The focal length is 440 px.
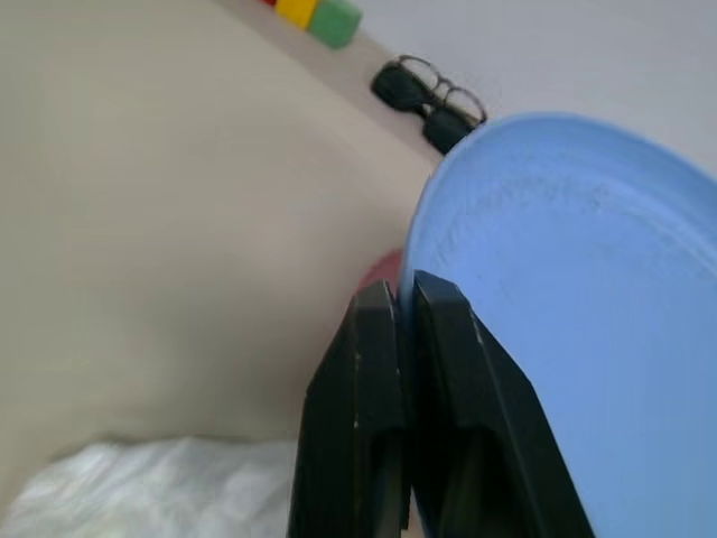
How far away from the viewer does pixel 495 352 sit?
6.9 centimetres

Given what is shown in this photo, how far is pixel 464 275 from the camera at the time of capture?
12.8 cm

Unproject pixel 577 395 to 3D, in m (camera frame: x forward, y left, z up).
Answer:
(0.124, -0.063, -0.036)

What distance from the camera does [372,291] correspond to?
3.40 inches

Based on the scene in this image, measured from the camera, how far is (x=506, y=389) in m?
0.06

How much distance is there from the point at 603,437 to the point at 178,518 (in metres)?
0.14

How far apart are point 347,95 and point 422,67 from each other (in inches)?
5.78

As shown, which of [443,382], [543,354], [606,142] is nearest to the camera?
[443,382]

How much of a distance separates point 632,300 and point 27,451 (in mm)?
221

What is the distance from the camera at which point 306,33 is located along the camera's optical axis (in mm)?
539

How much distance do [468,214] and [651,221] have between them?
9.1cm

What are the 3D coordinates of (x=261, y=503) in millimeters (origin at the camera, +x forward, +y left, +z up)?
(159, 34, -86)

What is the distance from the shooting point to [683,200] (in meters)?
0.18

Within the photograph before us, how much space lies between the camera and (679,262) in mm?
174

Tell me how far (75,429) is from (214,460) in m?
0.06

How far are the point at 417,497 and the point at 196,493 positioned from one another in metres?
0.12

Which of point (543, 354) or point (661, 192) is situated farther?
point (661, 192)

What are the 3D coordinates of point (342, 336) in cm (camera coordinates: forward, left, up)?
(7.7, 0.2, -1.2)

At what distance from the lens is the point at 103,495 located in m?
0.15

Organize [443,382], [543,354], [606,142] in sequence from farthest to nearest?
[606,142]
[543,354]
[443,382]

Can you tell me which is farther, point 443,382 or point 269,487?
point 269,487

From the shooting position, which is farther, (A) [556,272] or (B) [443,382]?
(A) [556,272]

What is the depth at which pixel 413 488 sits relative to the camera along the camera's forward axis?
69 mm
